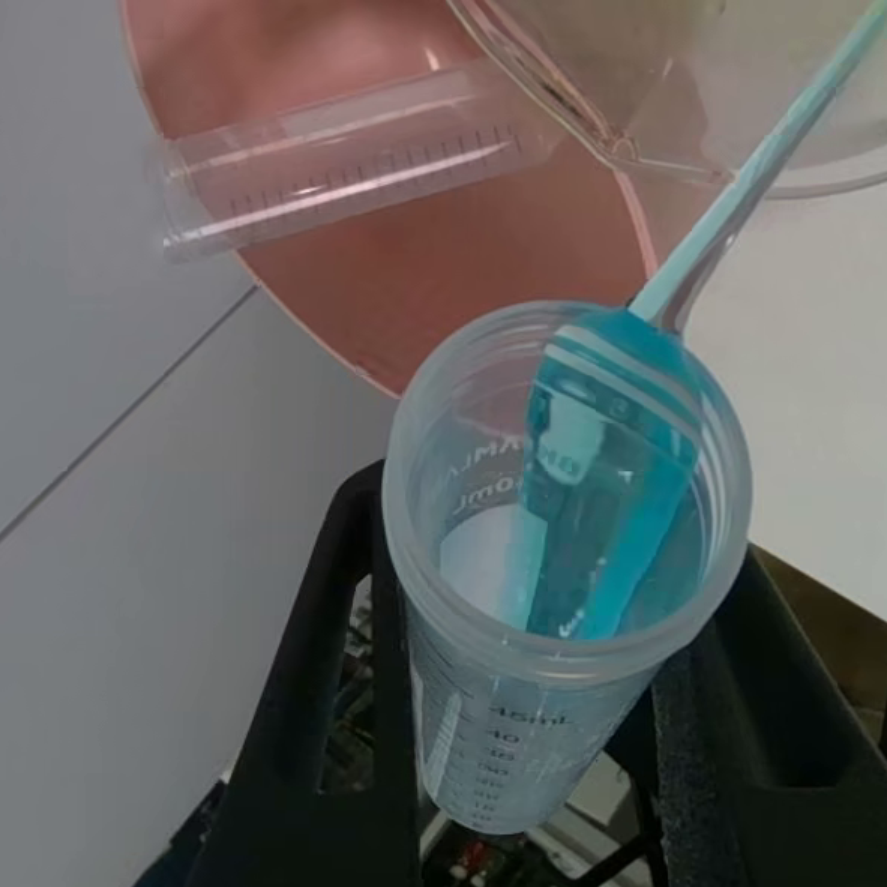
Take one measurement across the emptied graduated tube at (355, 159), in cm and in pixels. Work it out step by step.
True span: about 2.9 cm
Opposite edges: (339, 99), (369, 211)
Span in the image = sqrt((369 - 339)^2 + (211 - 99)^2) = 116 px
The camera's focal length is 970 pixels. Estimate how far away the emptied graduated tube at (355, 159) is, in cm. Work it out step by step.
Distance = focal length * true span / span in the image = 970 * 2.9 / 116 = 24.2 cm
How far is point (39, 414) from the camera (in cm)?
37.2
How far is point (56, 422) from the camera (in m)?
0.382
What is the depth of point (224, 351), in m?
0.452
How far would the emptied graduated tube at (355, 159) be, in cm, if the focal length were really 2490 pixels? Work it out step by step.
Distance = focal length * true span / span in the image = 2490 * 2.9 / 116 = 62.2 cm
